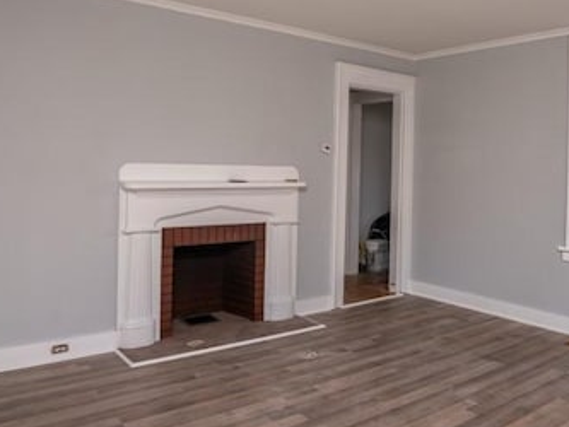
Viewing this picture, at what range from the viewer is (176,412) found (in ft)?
10.9

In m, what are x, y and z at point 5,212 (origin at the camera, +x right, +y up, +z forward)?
(-1.75, 0.02, 4.01)

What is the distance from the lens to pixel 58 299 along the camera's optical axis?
4.22m

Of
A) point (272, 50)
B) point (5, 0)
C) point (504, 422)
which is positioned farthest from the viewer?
point (272, 50)

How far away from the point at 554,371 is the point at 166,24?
3.78 metres

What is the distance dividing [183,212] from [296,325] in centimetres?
133

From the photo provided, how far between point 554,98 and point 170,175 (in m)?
3.22

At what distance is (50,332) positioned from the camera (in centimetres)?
421

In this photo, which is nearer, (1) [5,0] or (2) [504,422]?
(2) [504,422]

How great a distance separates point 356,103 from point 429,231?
2.14 metres

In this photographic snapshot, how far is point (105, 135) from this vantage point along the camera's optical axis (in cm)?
427

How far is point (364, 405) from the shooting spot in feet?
10.8

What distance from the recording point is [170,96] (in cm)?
448

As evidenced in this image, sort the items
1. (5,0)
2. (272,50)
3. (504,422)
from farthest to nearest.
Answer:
(272,50) > (5,0) > (504,422)

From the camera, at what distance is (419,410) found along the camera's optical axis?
3193mm

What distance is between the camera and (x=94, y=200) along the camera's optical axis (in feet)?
14.0

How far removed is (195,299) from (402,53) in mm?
3129

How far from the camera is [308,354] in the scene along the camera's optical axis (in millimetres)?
4172

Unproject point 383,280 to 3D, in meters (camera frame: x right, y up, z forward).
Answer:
(1.18, -0.79, 6.61)

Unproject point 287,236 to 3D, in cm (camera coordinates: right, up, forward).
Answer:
(5, -19, 500)

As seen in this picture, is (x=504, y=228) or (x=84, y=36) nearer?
(x=84, y=36)

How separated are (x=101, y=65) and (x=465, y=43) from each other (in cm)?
315

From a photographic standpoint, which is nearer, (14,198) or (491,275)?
(14,198)
